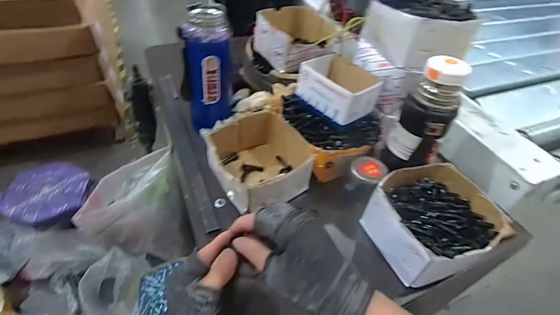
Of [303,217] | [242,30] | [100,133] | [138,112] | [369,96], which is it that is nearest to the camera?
[303,217]

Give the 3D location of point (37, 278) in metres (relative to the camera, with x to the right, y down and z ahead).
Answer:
(-0.709, 0.354, 0.934)

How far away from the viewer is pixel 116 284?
0.902m

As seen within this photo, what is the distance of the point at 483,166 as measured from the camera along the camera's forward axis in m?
0.585

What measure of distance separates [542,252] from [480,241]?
146.1cm

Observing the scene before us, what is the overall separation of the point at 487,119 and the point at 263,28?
0.491 metres

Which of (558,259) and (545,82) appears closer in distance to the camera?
(545,82)

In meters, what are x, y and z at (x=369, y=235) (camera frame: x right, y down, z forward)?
(0.134, 0.116, 0.476)

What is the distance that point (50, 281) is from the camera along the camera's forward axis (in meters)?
0.952

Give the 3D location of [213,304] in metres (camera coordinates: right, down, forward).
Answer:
(-0.068, 0.150, 0.327)

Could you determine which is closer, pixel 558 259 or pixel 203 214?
pixel 203 214

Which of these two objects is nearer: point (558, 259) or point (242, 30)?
point (242, 30)

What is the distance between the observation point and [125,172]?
29.92 inches

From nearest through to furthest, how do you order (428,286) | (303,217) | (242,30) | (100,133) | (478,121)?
1. (303,217)
2. (428,286)
3. (478,121)
4. (242,30)
5. (100,133)

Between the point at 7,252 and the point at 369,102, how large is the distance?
1.081m

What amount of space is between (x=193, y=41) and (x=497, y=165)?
0.556 metres

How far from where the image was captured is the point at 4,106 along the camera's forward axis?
1.075 meters

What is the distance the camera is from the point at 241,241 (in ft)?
1.105

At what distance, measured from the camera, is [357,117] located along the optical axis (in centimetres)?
53.4

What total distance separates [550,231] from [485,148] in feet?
4.266

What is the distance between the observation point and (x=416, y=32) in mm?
474

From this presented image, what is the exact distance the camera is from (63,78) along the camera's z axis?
114.1cm

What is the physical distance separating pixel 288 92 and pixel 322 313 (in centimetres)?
43.9
